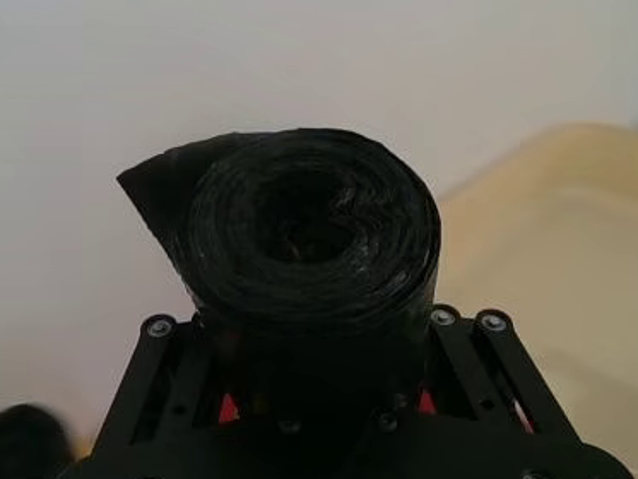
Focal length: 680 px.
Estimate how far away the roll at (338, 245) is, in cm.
12.5
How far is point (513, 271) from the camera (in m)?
0.601
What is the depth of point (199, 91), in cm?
34.2
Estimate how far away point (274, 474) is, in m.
0.111
